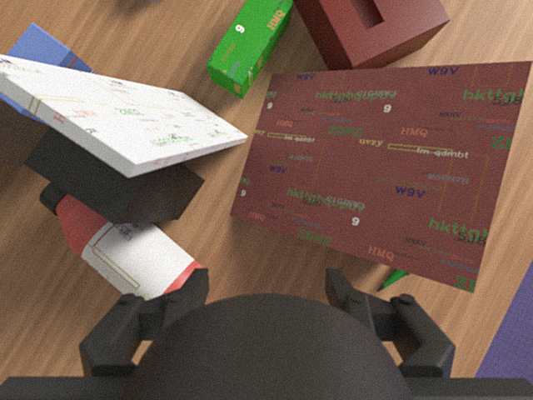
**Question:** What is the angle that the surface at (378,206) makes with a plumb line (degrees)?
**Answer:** About 52 deg

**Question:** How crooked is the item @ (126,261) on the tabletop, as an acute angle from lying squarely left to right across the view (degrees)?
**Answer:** About 41 deg

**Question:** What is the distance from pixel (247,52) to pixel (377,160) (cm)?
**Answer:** About 12.4 cm

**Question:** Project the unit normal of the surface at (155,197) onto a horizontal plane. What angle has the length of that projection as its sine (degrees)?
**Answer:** About 90 deg

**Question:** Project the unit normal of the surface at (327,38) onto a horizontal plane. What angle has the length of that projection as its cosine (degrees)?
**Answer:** About 0 deg

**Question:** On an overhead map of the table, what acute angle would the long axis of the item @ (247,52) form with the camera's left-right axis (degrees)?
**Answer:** About 59 deg

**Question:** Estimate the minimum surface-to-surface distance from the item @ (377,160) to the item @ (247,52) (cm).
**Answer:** About 0.9 cm

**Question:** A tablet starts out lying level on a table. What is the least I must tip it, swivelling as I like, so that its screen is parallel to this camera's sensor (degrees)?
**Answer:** About 4 deg

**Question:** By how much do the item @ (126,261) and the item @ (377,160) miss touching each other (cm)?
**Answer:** About 4.5 cm

